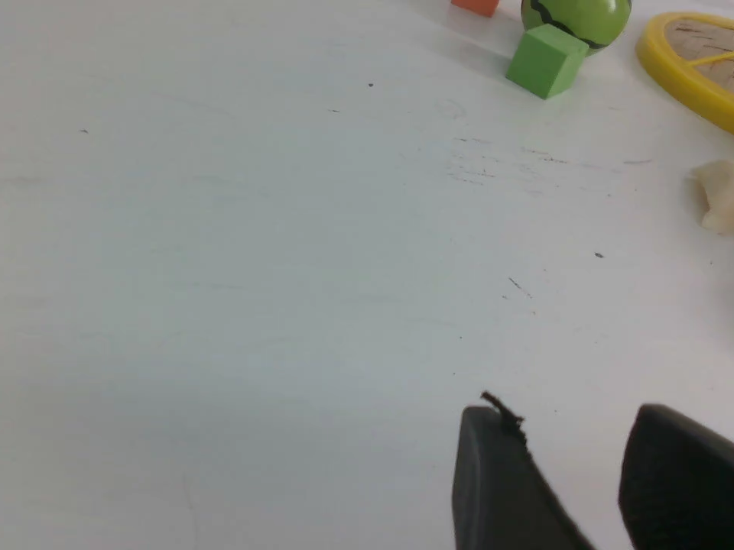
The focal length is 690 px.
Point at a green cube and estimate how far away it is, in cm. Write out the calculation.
Location: (550, 54)
Opposite edges: (518, 47), (575, 76)
Apparent span = sqrt((575 - 518)^2 + (76 - 47)^2) = 64 px
True span ≈ 4.5 cm
Depth = focal length * true span / apparent span = 690 * 4.5 / 64 = 48.5 cm
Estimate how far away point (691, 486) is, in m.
0.100
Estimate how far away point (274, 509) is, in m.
0.218
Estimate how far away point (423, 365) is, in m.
0.275
